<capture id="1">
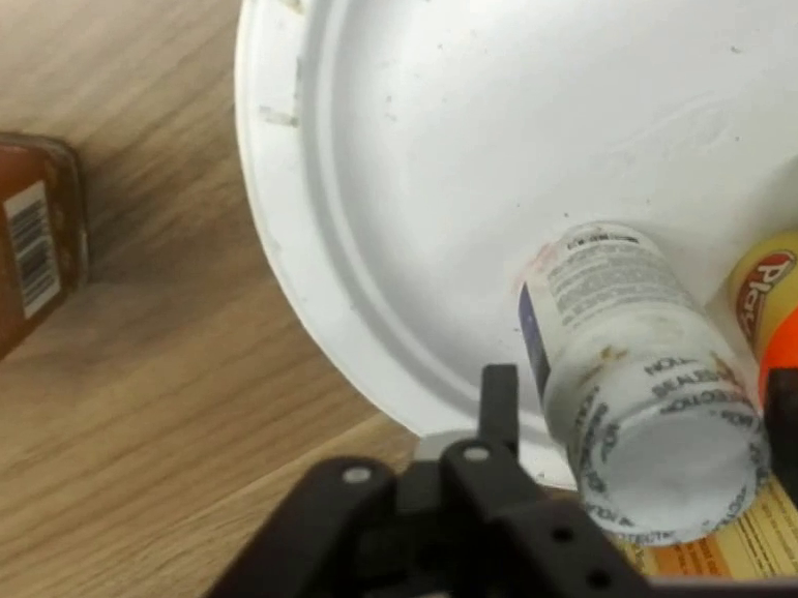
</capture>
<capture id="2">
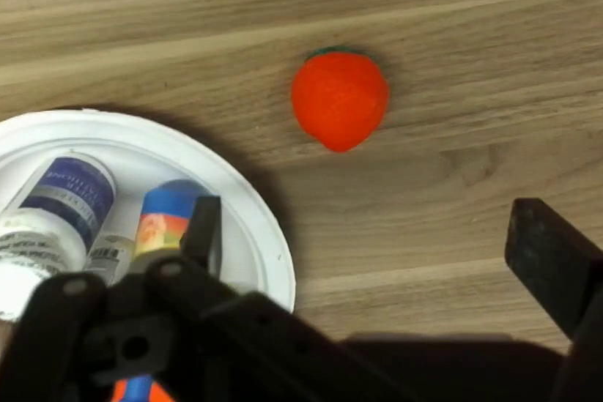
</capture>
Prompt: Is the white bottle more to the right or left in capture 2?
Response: left

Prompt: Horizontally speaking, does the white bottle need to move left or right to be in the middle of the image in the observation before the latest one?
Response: left

